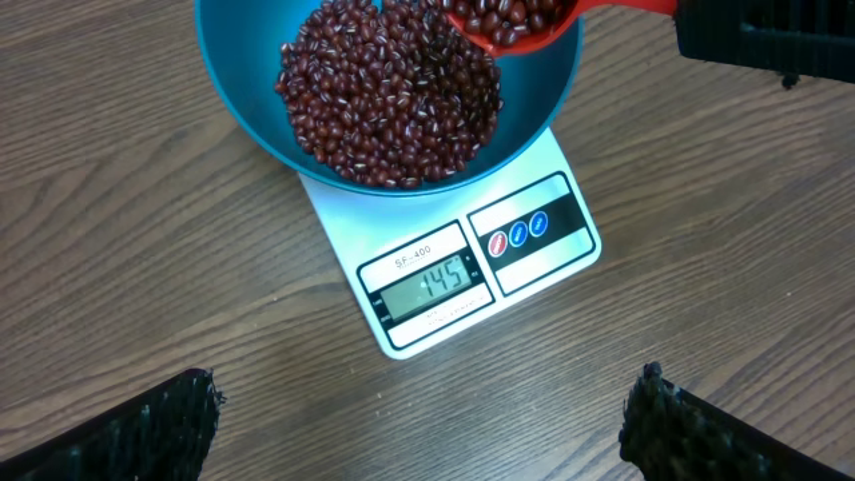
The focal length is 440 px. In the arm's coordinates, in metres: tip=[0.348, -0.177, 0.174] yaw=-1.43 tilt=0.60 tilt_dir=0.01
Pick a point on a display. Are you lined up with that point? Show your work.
Display: at (429, 286)
Going straight down, the gripper lands at: (402, 336)
Offset right in the picture ≈ 0.015 m
Offset up in the picture ≈ 0.029 m
Picture right, in the arm's axes = (cos(yaw), sin(yaw)) = (cos(-1.43), sin(-1.43)) = (0.140, -0.990)
Picture up, in the arm's axes = (-sin(yaw), cos(yaw)) = (0.990, 0.140)
Move = offset right × picture right + offset up × picture up = 0.015 × (0.140, -0.990) + 0.029 × (0.990, 0.140) = (0.031, -0.011) m
Goal = tip + move = (0.348, -0.177) + (0.031, -0.011) = (0.379, -0.188) m
Length of the move = √(0.031² + (-0.011)²) = 0.033 m
Lined up (within 0.02 m)? 0.033 ≥ 0.02, so no
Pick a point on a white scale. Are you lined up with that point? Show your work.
White scale: at (446, 254)
Going straight down, the gripper lands at: (402, 336)
Offset right in the picture ≈ 0.025 m
Offset up in the picture ≈ 0.048 m
Picture right, in the arm's axes = (cos(yaw), sin(yaw)) = (cos(-1.43), sin(-1.43)) = (0.140, -0.990)
Picture up, in the arm's axes = (-sin(yaw), cos(yaw)) = (0.990, 0.140)
Move = offset right × picture right + offset up × picture up = 0.025 × (0.140, -0.990) + 0.048 × (0.990, 0.140) = (0.051, -0.018) m
Goal = tip + move = (0.348, -0.177) + (0.051, -0.018) = (0.399, -0.195) m
Length of the move = √(0.051² + (-0.018)²) = 0.054 m
Lined up (within 0.02 m)? 0.054 ≥ 0.02, so no
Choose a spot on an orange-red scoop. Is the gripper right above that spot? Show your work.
Orange-red scoop: at (532, 42)
Going straight down, the gripper lands at: (402, 336)
Offset right in the picture ≈ 0.039 m
Offset up in the picture ≈ 0.109 m
Picture right, in the arm's axes = (cos(yaw), sin(yaw)) = (cos(-1.43), sin(-1.43)) = (0.140, -0.990)
Picture up, in the arm's axes = (-sin(yaw), cos(yaw)) = (0.990, 0.140)
Move = offset right × picture right + offset up × picture up = 0.039 × (0.140, -0.990) + 0.109 × (0.990, 0.140) = (0.113, -0.023) m
Goal = tip + move = (0.348, -0.177) + (0.113, -0.023) = (0.461, -0.200) m
Length of the move = √(0.113² + (-0.023)²) = 0.115 m
Lined up (within 0.02 m)? 0.115 ≥ 0.02, so no
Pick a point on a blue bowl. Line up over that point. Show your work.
Blue bowl: at (245, 27)
Going straight down, the gripper lands at: (402, 336)
Offset right in the picture ≈ -0.081 m
Offset up in the picture ≈ 0.152 m
Picture right, in the arm's axes = (cos(yaw), sin(yaw)) = (cos(-1.43), sin(-1.43)) = (0.140, -0.990)
Picture up, in the arm's axes = (-sin(yaw), cos(yaw)) = (0.990, 0.140)
Move = offset right × picture right + offset up × picture up = -0.081 × (0.140, -0.990) + 0.152 × (0.990, 0.140) = (0.139, 0.101) m
Goal = tip + move = (0.348, -0.177) + (0.139, 0.101) = (0.487, -0.076) m
Length of the move = √(0.139² + 0.101²) = 0.172 m
Lined up before moving (within 0.02 m)? 0.172 ≥ 0.02, so no
